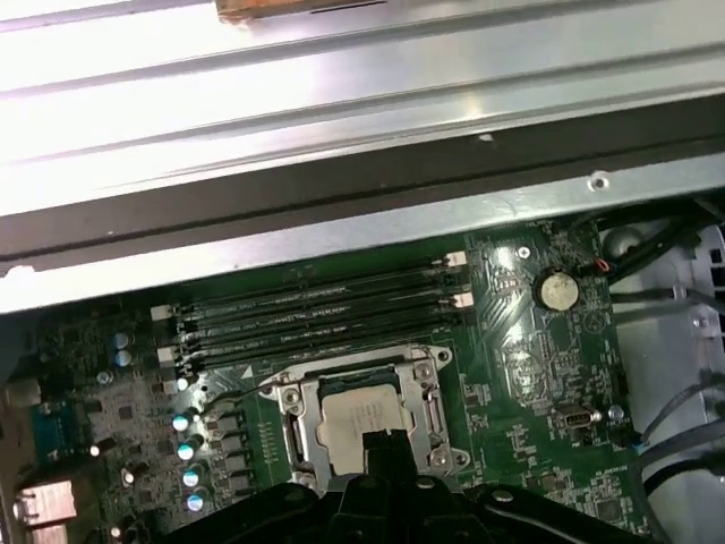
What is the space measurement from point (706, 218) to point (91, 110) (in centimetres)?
34.9

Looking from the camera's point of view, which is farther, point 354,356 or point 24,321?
point 354,356

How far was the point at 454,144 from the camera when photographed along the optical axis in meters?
0.09

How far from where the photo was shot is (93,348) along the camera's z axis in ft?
0.76

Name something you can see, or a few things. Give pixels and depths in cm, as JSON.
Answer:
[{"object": "socket", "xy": [288, 435], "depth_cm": 22.8}, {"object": "computer case", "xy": [340, 232], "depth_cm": 8.7}, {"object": "cpu", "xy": [354, 414], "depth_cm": 22.8}]

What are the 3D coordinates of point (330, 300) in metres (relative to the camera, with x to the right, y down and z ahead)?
(-0.016, 0.013, 0.234)

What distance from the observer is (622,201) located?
0.09 metres

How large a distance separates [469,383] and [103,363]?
0.631ft

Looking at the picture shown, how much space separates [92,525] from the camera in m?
0.22

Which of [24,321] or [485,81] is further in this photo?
[485,81]

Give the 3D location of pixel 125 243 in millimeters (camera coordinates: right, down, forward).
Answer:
(-45, -6, 86)

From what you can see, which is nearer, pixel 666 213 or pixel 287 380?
pixel 287 380

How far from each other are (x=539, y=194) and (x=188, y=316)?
0.19 meters

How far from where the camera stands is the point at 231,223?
8.7cm

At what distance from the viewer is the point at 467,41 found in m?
0.26

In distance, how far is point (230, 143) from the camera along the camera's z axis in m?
0.26

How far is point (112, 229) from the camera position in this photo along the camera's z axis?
3.36 inches

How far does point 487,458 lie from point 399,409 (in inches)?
2.25
